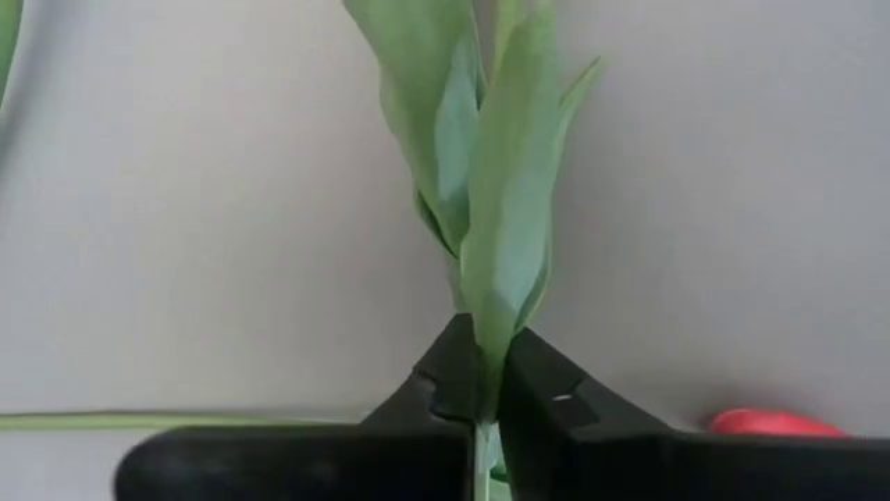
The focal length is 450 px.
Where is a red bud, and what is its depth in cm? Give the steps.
Position in the image: (772, 420)
Opposite edges: (707, 420), (830, 423)
Size in the image = sqrt((830 - 707)^2 + (423 - 420)^2) = 123 px
Real size: about 3.3 cm
Depth = focal length * real size / size in the image = 450 * 3.3 / 123 = 12.1 cm
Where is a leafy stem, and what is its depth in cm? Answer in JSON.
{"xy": [479, 265], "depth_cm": 9.4}
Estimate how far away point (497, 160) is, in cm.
8.9
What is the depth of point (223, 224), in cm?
12.5
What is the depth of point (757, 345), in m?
0.120
